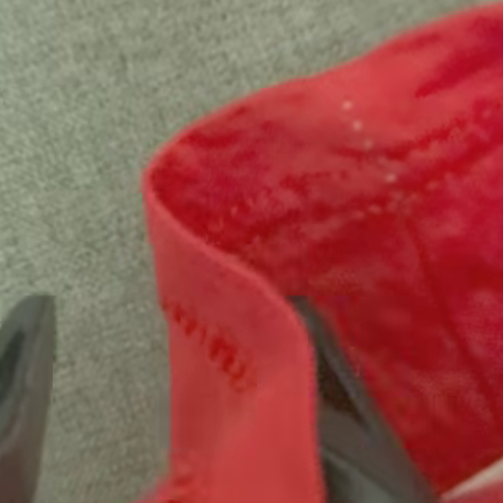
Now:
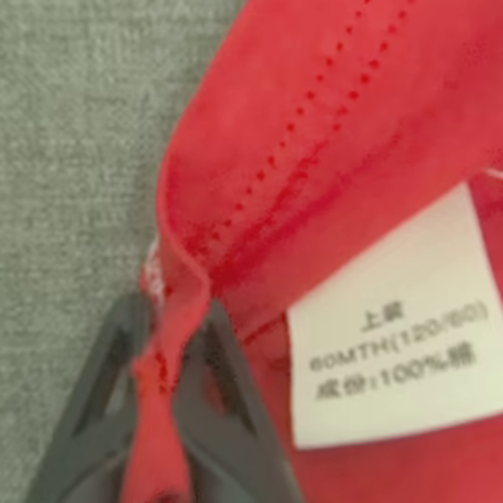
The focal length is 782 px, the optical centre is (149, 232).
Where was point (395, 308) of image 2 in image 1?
out of view
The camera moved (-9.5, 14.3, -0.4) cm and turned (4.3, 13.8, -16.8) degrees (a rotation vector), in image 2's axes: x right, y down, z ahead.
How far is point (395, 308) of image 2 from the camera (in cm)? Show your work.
In image 1: out of view, so can't triangulate
Depth ≈ 9.4 cm
